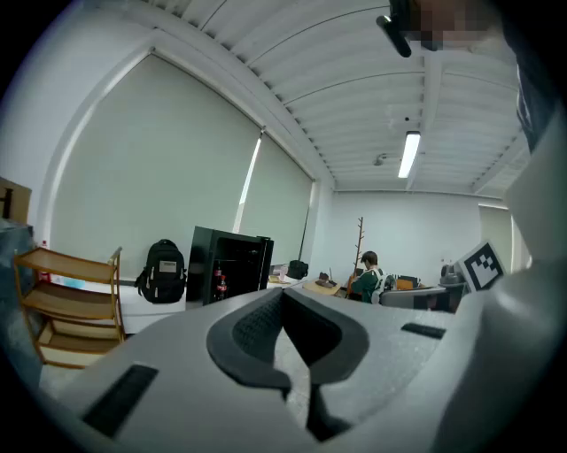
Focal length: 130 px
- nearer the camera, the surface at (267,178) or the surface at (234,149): the surface at (234,149)
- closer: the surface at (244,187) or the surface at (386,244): the surface at (244,187)
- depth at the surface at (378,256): 2.78 meters
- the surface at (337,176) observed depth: 3.34 meters
